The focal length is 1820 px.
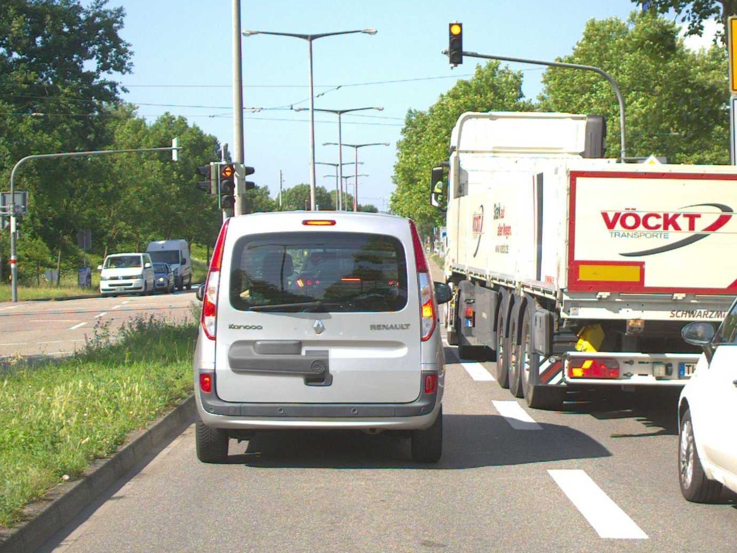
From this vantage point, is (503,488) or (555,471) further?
(555,471)

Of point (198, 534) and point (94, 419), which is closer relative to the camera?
point (198, 534)

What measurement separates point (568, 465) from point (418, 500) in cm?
213

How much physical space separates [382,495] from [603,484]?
1.55 meters

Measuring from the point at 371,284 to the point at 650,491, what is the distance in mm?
2323

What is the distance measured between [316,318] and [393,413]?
82cm

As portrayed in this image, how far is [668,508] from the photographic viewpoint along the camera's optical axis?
10.8 meters

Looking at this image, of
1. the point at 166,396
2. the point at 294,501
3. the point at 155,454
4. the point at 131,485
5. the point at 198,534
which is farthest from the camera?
the point at 166,396

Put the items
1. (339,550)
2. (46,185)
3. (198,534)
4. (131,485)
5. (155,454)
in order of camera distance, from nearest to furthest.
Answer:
(339,550) → (198,534) → (131,485) → (155,454) → (46,185)

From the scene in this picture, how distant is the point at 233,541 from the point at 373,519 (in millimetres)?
1054

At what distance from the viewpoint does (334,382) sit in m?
12.3

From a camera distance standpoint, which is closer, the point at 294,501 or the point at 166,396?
the point at 294,501

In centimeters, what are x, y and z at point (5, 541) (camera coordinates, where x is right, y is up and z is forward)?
(-171, -124, 858)

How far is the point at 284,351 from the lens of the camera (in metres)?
12.3

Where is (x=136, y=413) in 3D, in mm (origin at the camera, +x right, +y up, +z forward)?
(-1807, -1059, 14174)

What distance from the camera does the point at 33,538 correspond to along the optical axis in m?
8.81

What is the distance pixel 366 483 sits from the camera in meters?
11.8

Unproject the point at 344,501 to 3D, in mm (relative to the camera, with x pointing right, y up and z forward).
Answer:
(-145, -1347, 10989)

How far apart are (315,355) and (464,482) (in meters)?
1.36

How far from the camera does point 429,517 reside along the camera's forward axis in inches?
407

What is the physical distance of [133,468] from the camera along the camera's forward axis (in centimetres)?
1200

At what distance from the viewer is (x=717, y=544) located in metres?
9.47

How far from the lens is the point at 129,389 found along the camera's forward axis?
15.1m
